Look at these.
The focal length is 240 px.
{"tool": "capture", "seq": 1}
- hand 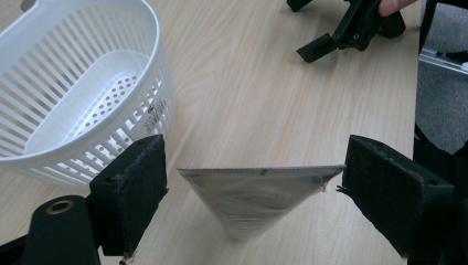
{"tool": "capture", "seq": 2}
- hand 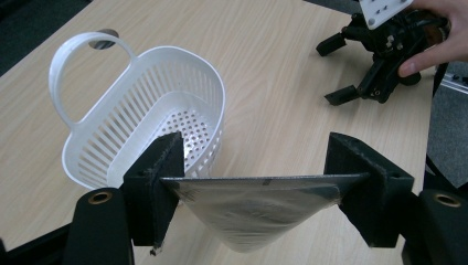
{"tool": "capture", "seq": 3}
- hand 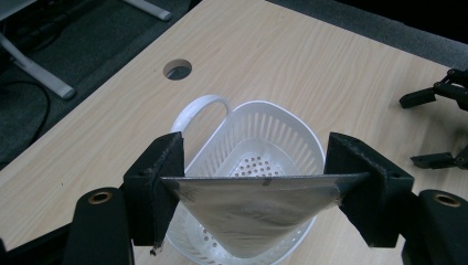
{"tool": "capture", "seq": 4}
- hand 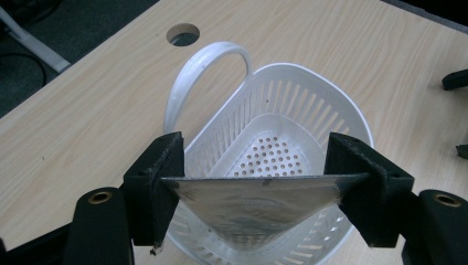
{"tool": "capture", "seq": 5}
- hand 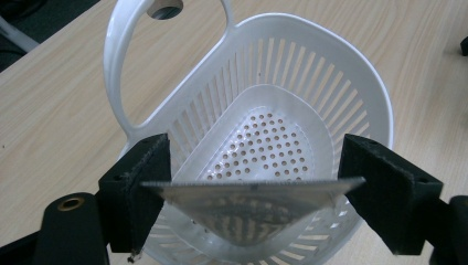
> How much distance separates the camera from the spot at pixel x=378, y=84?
13.3 cm.
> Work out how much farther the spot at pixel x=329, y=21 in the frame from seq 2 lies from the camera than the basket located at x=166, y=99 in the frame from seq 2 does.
It's 11.4 cm deeper.
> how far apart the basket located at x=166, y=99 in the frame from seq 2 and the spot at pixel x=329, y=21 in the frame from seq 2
Roughly 32.6 cm in a straight line.
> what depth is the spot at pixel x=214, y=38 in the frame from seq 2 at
40.4 cm.
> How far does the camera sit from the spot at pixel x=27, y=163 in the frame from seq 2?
29.7 cm.
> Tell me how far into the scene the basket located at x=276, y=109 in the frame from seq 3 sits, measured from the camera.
Depth: 24.5 cm.
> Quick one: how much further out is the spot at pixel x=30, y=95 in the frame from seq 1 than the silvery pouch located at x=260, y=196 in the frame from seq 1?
Something like 9.4 cm.
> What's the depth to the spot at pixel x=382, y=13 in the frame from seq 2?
25.3 cm or so.
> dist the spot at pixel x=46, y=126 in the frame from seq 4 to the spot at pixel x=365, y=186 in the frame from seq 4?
Best guess: 33.9 cm.
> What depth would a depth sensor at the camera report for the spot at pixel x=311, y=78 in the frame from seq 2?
About 36.9 cm.
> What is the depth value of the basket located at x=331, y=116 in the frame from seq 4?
20.4 cm.
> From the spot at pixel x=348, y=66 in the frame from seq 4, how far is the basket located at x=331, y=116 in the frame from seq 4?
Roughly 16.2 cm in a straight line.
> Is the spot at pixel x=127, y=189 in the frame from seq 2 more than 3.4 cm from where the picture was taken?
yes
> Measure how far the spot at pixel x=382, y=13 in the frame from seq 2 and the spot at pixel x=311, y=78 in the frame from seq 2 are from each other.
The distance is about 12.9 cm.
